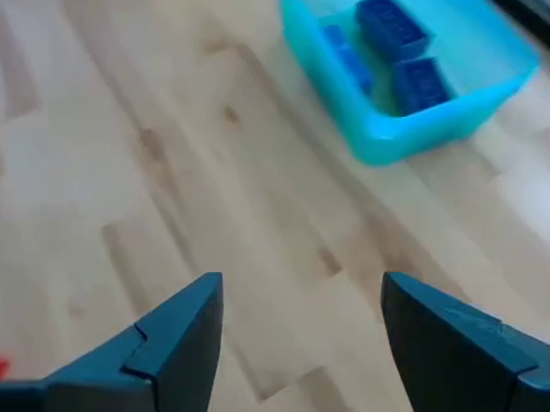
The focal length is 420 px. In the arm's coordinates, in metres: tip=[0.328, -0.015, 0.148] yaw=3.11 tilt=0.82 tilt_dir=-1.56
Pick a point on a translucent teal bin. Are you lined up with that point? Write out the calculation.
Translucent teal bin: pixel (487, 58)
Where the gripper would land if lowered straight down: (304, 373)
Gap right in the picture ≈ 0.140 m
Gap up in the picture ≈ 0.214 m
Picture right, in the arm's axes = (cos(yaw), sin(yaw)) = (cos(3.11), sin(3.11)) = (-1.000, 0.032)
Picture up, in the arm's axes = (-sin(yaw), cos(yaw)) = (-0.032, -1.000)
Move = gap right · picture right + gap up · picture up = 0.140 · (-1.000, 0.032) + 0.214 · (-0.032, -1.000) = (-0.147, -0.210) m
Target = tip + move = (0.328, -0.015) + (-0.147, -0.210) = (0.181, -0.225) m
Length of the move = √((-0.147)² + (-0.210)²) = 0.256 m
Lined up (within 0.02 m)? 0.256 ≥ 0.02, so no
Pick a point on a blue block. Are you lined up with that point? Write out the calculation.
Blue block: pixel (421, 88)
Where the gripper would land if lowered straight down: (304, 373)
Gap right in the picture ≈ 0.094 m
Gap up in the picture ≈ 0.202 m
Picture right, in the arm's axes = (cos(yaw), sin(yaw)) = (cos(3.11), sin(3.11)) = (-1.000, 0.032)
Picture up, in the arm's axes = (-sin(yaw), cos(yaw)) = (-0.032, -1.000)
Move = gap right · picture right + gap up · picture up = 0.094 · (-1.000, 0.032) + 0.202 · (-0.032, -1.000) = (-0.100, -0.199) m
Target = tip + move = (0.328, -0.015) + (-0.100, -0.199) = (0.228, -0.214) m
Length of the move = √((-0.100)² + (-0.199)²) = 0.223 m
Lined up (within 0.02 m)? 0.223 ≥ 0.02, so no
